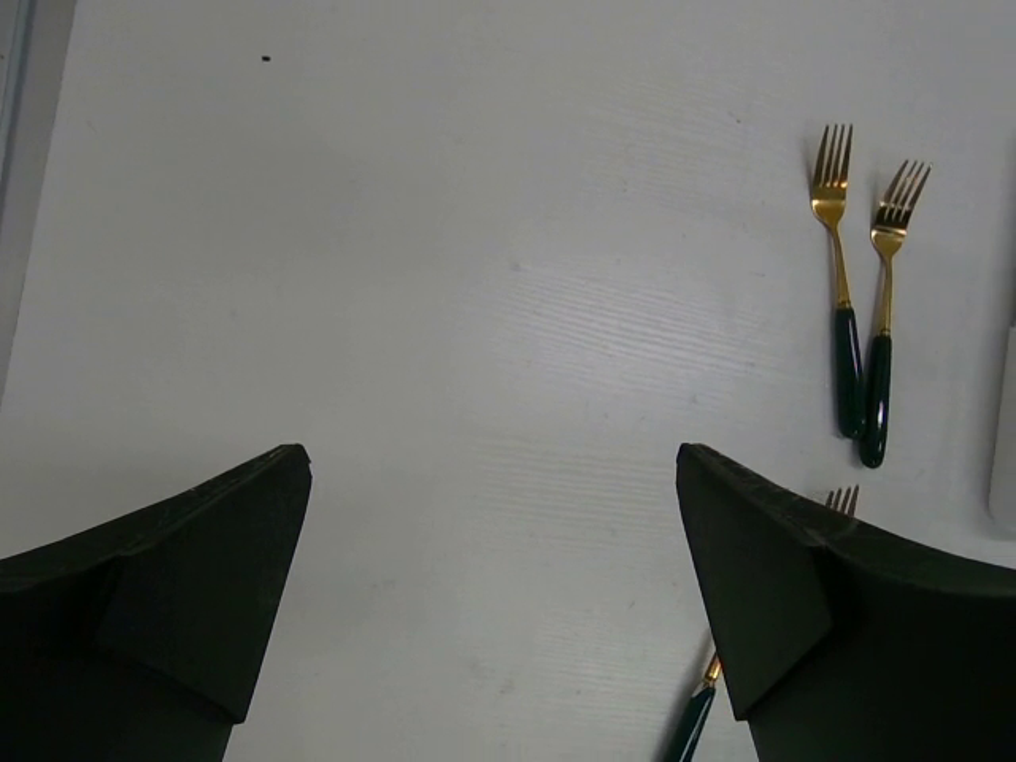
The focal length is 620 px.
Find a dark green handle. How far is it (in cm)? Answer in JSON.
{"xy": [880, 361], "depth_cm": 38.4}
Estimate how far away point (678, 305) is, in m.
0.370
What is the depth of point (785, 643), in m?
0.092
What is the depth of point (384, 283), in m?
0.341
